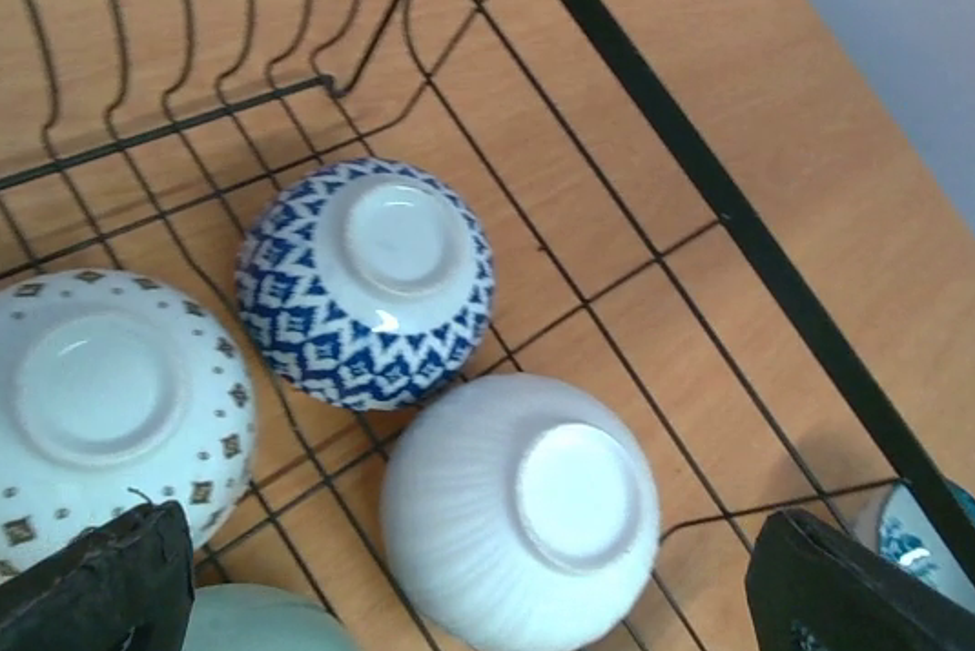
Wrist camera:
In this photo, the way the dotted white bowl at column 82, row 394 must go, left or right, to reach the white ribbed bowl at column 520, row 509 is right.
The way the dotted white bowl at column 82, row 394 must go, vertically in the frame, to land at the white ribbed bowl at column 520, row 509 is down.
In this photo, the way the blue-and-white bowl at column 367, row 270 must go, left or right, to reach the dotted white bowl at column 82, row 394 is left.
Looking at the image, the white ribbed bowl at column 520, row 509 is positioned relative to the blue-and-white bowl at column 367, row 270 in this vertical direction: down.
